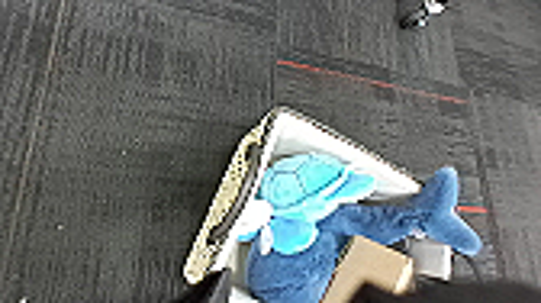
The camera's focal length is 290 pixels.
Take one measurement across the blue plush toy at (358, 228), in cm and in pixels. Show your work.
Physical size ~ 33.1 cm
Endpoints: (265, 228), (468, 228)
Apparent size = 468 - 265 = 203 px
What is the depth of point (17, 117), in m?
0.461
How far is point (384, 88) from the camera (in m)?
0.774
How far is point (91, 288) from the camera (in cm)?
44.0
